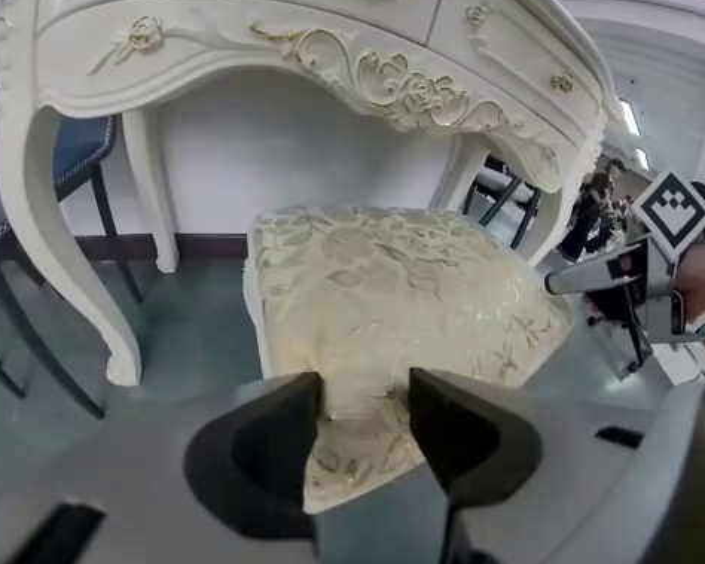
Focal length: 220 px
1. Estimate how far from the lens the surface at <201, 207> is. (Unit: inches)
23.6 in
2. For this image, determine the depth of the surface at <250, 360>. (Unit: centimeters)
57.3 cm
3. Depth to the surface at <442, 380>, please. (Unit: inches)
3.1 in
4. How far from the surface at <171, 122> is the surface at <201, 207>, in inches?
10.4 in
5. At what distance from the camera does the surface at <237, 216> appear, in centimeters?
66.2 cm
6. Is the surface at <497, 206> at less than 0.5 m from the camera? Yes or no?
no
